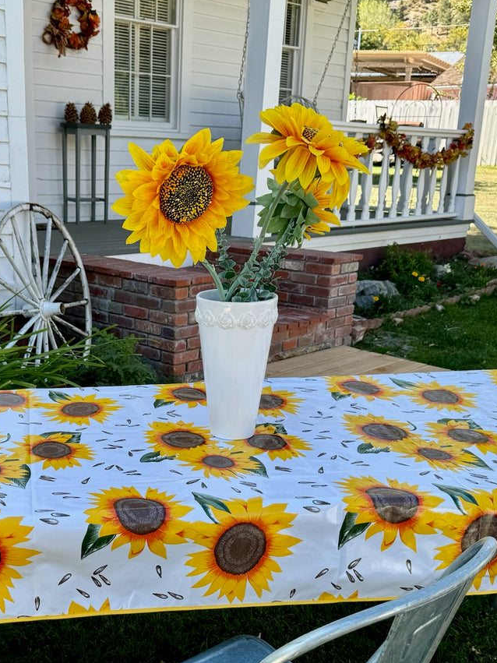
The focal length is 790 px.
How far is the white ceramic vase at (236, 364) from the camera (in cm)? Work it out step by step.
Edge pixels: (217, 290), (217, 437)
Actual span ~ 31.1 cm
Apparent span = 437 - 290 = 147 px
Depth = focal length * actual span / apparent span = 790 * 31.1 / 147 = 167.1 cm
